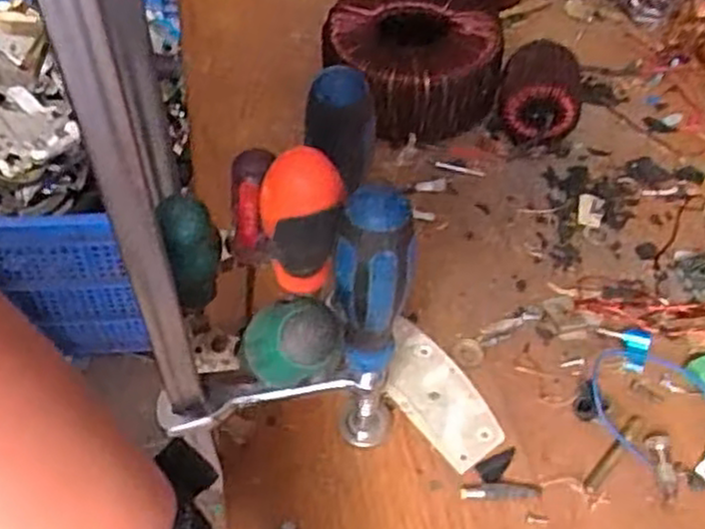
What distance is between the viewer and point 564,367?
0.456 meters

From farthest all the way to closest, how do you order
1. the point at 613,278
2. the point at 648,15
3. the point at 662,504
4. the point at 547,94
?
the point at 648,15
the point at 547,94
the point at 613,278
the point at 662,504

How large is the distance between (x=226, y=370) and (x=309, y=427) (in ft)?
0.280

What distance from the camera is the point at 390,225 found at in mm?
277

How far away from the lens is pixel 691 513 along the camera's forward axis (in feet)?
1.298

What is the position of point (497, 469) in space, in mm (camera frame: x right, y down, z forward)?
(80, 113, 413)

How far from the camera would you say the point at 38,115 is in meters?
0.987

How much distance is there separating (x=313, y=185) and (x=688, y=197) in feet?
1.234

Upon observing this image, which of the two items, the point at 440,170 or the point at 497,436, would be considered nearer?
the point at 497,436

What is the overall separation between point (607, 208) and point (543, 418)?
0.182m

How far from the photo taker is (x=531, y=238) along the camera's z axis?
0.527 meters

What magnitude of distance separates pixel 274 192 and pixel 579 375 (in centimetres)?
25.3

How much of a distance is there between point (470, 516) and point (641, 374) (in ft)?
0.463

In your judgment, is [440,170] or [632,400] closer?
[632,400]

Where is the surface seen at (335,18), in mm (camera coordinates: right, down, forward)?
(-13, -189, 575)

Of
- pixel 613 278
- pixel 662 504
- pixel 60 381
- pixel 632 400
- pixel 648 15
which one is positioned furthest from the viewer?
pixel 648 15

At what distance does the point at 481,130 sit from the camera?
1.950ft

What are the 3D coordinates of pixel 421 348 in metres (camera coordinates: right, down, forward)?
(0.043, 0.052, 0.461)

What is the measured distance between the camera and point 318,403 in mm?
431

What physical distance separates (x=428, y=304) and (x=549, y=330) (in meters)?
0.078

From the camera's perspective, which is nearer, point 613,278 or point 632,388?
point 632,388

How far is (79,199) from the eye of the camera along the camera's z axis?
101.9cm

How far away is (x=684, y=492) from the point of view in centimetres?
40.2
